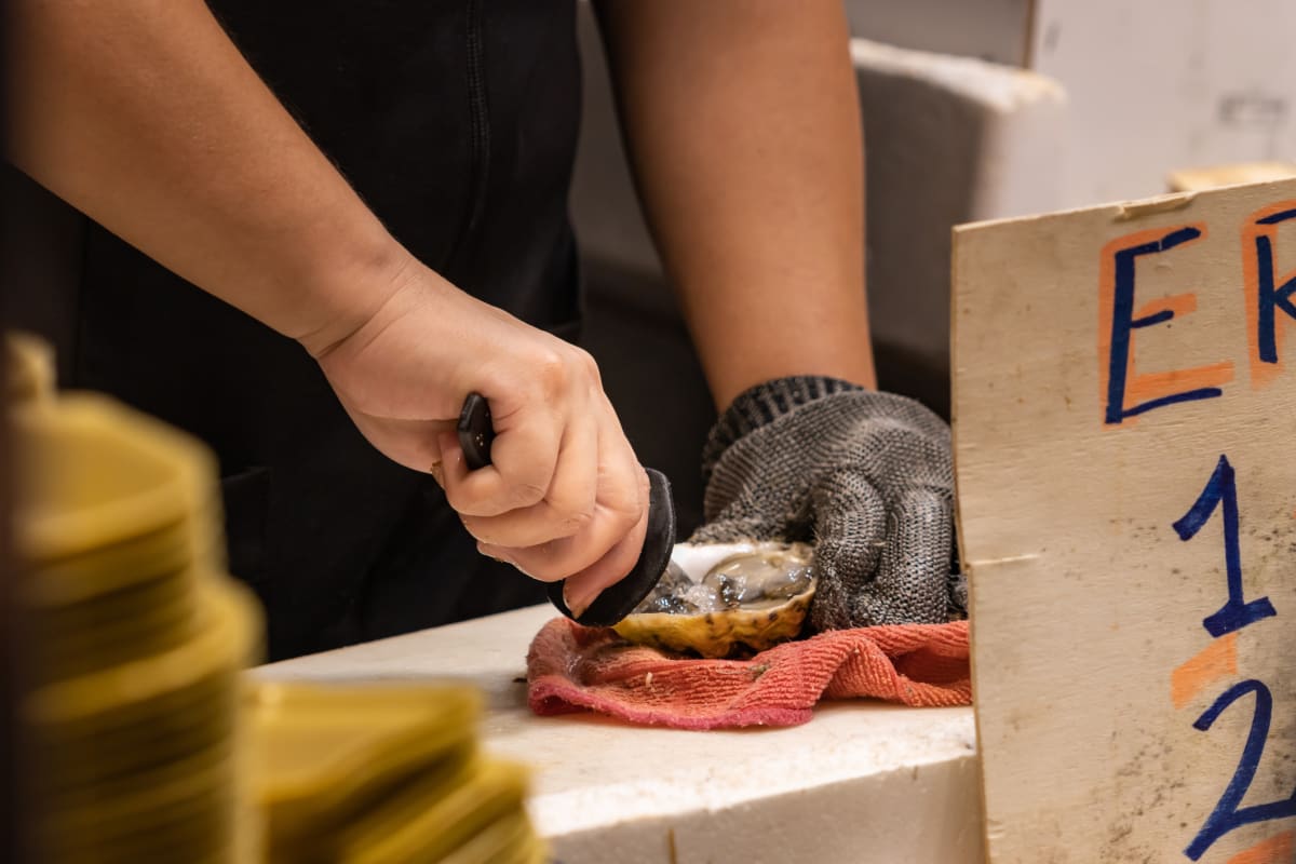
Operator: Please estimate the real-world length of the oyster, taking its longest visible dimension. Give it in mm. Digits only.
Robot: 101
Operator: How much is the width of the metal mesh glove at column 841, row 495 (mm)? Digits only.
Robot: 125
